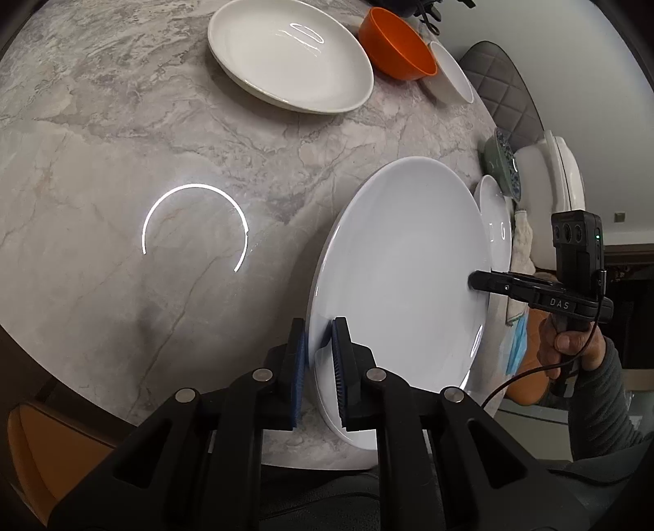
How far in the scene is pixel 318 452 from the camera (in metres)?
0.178

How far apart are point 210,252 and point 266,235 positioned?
39 mm

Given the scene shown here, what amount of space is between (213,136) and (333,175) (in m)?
0.097

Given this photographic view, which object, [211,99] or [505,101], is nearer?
[211,99]

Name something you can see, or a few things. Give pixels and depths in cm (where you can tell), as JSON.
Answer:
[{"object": "small white plate", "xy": [498, 228], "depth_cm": 37.4}, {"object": "white bowl", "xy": [451, 71], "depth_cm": 27.6}, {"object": "orange bowl", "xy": [398, 47]}, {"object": "marble table", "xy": [122, 163], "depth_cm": 11.1}, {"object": "deep white plate", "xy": [290, 56], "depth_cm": 17.2}, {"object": "green patterned bowl", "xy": [505, 163]}]

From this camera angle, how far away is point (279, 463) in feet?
0.520

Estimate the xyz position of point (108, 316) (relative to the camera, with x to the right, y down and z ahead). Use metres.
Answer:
(-0.123, 0.032, 0.107)

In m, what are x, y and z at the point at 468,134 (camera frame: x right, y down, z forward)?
(0.268, -0.228, 0.355)

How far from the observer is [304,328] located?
0.359 feet

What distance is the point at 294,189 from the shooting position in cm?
17.4

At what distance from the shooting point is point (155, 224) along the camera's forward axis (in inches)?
4.91

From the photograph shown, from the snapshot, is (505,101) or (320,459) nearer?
(320,459)

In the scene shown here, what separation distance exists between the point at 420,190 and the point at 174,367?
20.0 centimetres

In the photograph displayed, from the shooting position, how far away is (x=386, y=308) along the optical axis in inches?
6.34

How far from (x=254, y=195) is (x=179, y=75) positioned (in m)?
0.115

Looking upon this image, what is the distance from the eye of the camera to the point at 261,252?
161 mm

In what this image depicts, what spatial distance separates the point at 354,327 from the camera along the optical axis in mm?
142

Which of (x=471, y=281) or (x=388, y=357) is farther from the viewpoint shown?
(x=471, y=281)
